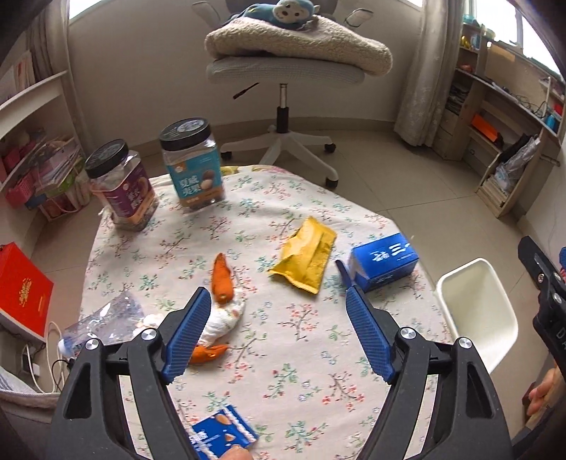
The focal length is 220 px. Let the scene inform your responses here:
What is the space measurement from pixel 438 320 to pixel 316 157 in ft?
2.39

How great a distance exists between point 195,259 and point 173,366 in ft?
0.97

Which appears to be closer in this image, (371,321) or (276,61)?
(371,321)

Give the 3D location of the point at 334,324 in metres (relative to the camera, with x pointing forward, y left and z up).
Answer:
(0.275, -0.076, -0.123)

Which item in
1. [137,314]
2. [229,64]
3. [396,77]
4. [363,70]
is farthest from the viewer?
[396,77]

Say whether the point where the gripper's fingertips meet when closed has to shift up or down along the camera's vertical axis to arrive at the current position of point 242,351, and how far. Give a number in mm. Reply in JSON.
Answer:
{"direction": "down", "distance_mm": 117}

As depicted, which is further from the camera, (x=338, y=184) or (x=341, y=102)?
(x=341, y=102)

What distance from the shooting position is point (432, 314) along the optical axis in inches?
10.67

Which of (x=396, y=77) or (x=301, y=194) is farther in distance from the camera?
(x=396, y=77)

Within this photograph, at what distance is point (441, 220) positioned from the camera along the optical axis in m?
0.79

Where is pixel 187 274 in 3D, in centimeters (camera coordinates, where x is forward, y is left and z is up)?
(32.0, 14.4, -6.4)

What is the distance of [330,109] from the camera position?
119.1cm

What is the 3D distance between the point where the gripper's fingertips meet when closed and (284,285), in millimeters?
189

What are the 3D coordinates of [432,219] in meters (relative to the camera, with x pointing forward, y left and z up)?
(0.790, -0.678, 0.067)

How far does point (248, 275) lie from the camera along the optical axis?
32.5cm

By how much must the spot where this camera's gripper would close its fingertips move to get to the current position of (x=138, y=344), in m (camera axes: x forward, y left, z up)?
(-0.069, 0.052, -0.006)

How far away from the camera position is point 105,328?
0.24 meters

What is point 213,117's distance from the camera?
108.2 centimetres

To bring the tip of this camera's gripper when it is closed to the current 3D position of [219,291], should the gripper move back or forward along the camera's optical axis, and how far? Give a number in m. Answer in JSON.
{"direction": "forward", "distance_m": 0.140}

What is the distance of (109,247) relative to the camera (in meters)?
0.34

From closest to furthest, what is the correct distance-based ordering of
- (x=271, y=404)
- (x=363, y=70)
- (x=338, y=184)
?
(x=271, y=404), (x=363, y=70), (x=338, y=184)

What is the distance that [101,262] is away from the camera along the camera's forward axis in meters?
0.32

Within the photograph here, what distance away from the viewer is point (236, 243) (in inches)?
14.18

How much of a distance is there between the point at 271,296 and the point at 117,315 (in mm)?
255

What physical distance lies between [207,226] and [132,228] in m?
0.16

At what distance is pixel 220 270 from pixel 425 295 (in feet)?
1.09

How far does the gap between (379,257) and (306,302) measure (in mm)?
127
